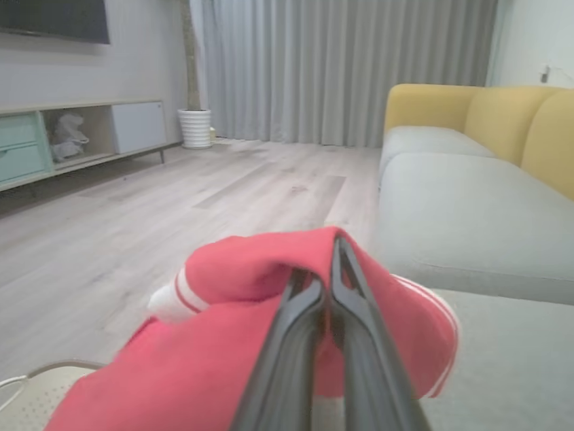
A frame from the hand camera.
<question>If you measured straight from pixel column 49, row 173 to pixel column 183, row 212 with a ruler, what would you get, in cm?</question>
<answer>about 77.4 cm</answer>
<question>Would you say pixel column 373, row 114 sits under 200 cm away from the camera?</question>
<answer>no</answer>
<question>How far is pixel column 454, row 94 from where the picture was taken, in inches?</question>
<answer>about 97.6 in</answer>
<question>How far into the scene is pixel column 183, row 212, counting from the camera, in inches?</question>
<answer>about 70.2 in</answer>
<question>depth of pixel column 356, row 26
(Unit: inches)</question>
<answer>about 132.8 in</answer>
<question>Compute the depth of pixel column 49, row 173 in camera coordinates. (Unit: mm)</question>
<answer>about 1892 mm</answer>
